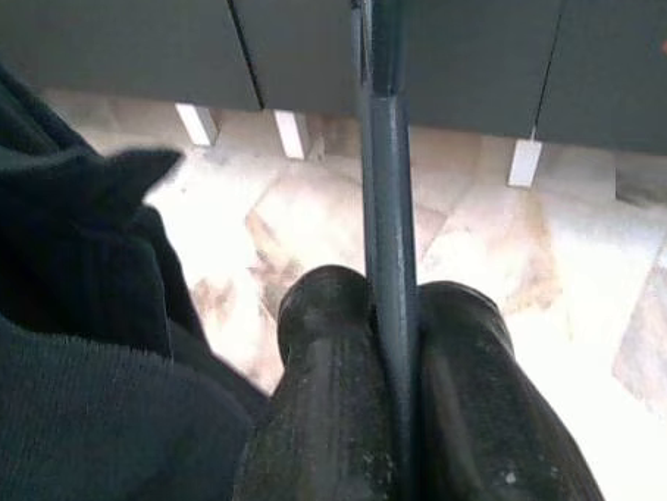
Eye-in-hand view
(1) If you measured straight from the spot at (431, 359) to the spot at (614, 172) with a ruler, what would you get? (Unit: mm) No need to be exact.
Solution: 1042mm
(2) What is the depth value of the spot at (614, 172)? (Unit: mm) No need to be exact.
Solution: 998mm
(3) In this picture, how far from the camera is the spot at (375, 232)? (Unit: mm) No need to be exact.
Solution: 84mm
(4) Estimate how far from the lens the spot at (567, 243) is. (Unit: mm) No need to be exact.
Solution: 937mm
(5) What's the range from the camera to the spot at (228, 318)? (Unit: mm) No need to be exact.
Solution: 955mm
